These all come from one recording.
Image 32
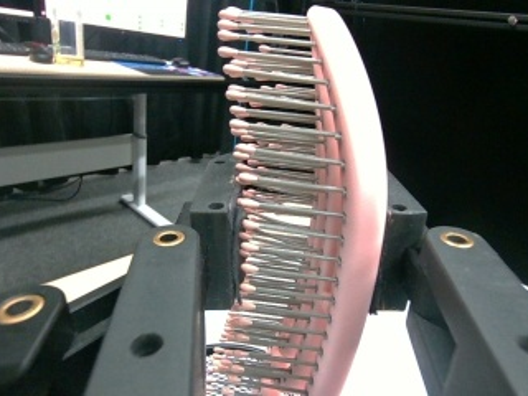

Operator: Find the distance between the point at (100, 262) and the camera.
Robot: 139.8 cm
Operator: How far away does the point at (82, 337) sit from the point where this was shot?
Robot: 6.7 cm
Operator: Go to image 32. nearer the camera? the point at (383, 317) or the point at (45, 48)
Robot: the point at (383, 317)
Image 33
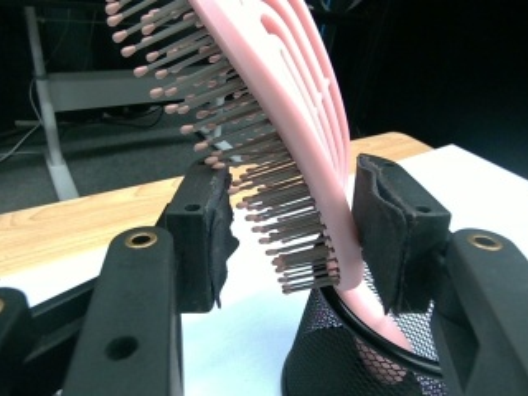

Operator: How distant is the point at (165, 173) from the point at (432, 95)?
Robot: 110.9 cm
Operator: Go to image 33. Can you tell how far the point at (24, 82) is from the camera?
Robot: 138.2 cm
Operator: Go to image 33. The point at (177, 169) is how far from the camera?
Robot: 162.8 cm
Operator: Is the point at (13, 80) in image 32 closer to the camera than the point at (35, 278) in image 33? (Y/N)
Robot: N
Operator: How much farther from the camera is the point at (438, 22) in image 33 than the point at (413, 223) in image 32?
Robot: 110.1 cm
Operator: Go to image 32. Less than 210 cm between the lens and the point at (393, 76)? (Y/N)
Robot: Y
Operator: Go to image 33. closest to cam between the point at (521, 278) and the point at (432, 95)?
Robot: the point at (521, 278)
